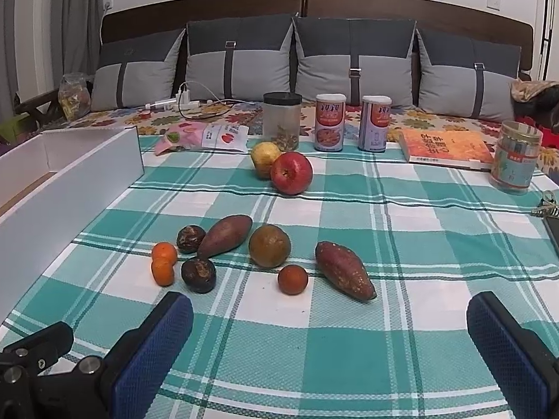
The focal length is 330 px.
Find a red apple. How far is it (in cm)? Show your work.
Pixel: (292, 172)
Endpoints: (276, 188), (306, 158)
Apparent size = √((306 - 276)² + (188 - 158)²) = 42 px
Real size ≈ 6.8 cm
Distance = focal length × real size / apparent size = 330 × 6.8 / 42 = 53.4 cm
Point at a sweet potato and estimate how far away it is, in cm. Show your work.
Pixel: (342, 267)
Endpoints: (331, 283), (359, 258)
Apparent size = √((359 - 331)² + (283 - 258)²) = 38 px
Real size ≈ 4.0 cm
Distance = focal length × real size / apparent size = 330 × 4.0 / 38 = 34.7 cm
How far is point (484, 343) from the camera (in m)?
0.092
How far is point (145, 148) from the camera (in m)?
0.693
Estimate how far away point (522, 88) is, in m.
1.318
